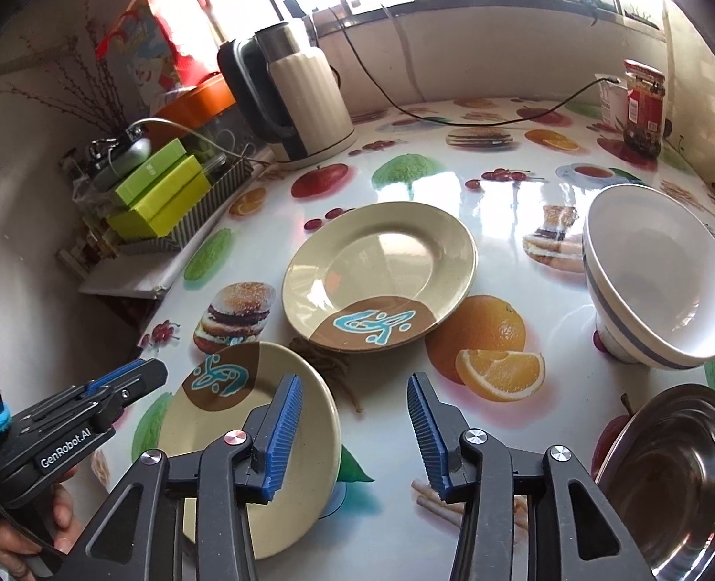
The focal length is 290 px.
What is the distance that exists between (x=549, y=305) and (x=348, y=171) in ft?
0.958

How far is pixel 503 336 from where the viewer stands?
0.164 meters

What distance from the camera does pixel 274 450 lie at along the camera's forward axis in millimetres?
72

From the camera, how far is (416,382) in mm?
106

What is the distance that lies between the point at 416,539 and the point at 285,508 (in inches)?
2.91

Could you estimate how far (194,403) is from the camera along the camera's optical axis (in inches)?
7.24

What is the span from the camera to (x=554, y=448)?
0.062m

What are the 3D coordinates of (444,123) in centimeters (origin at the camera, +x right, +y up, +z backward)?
(13.6, 26.1, -38.9)

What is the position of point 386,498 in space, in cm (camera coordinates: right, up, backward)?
(1.6, -10.9, -12.7)

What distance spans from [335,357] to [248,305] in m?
0.113

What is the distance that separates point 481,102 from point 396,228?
409 millimetres

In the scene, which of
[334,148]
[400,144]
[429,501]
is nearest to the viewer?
[429,501]

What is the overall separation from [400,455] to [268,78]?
1.452 ft

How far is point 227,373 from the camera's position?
0.626 ft

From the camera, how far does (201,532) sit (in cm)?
3.8

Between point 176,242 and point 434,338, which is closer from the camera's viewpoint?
point 434,338

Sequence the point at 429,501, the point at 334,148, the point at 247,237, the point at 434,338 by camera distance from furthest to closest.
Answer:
the point at 334,148
the point at 247,237
the point at 434,338
the point at 429,501

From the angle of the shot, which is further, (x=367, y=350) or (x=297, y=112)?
(x=297, y=112)

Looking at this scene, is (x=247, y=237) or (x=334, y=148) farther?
(x=334, y=148)

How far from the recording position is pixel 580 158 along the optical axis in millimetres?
251

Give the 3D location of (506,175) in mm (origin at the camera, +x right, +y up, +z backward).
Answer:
(156, 122, -264)

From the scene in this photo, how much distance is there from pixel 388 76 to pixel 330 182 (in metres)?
0.332

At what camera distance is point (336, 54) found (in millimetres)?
460
